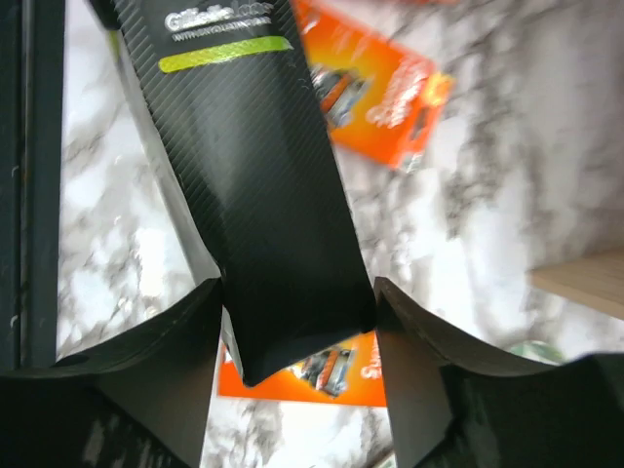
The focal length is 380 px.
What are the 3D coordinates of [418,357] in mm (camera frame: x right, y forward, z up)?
(22, 81, -26)

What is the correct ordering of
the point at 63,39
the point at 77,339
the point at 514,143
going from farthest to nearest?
the point at 514,143, the point at 77,339, the point at 63,39

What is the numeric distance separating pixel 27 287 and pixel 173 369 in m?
0.353

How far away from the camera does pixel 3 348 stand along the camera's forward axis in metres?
0.355

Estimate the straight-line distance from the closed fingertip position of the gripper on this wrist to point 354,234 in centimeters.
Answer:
3.4

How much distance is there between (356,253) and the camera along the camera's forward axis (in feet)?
0.425

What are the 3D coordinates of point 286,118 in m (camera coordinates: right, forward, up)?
(-0.009, 0.118, 0.036)

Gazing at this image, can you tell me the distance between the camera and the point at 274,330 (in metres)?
0.123

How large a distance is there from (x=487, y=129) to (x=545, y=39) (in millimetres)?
107

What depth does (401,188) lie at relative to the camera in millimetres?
383

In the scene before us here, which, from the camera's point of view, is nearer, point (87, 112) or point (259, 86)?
point (259, 86)

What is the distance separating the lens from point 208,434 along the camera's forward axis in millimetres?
393

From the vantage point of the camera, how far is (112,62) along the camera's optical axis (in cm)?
33.2

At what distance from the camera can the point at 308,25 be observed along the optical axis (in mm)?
327

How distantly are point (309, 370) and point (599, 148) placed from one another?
38.6 centimetres

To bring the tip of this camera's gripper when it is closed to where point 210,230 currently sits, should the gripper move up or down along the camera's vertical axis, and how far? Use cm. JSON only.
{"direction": "up", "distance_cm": 2.1}

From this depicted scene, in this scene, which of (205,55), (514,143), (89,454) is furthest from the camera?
(514,143)

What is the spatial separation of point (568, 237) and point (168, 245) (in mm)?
422

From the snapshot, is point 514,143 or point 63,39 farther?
point 514,143

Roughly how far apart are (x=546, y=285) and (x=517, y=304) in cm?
4.0

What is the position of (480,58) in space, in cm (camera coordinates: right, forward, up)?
(16.4, 37.5, 17.5)

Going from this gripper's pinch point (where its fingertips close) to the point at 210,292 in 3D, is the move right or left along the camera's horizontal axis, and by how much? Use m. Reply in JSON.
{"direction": "left", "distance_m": 0.028}

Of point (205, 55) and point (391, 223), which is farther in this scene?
point (391, 223)

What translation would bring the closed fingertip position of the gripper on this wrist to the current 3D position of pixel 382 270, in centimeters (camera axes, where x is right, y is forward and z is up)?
(7.6, 24.4, -1.6)

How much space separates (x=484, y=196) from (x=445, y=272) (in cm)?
8.9

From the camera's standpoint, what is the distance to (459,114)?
0.381 metres

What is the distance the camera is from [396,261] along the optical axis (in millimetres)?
394
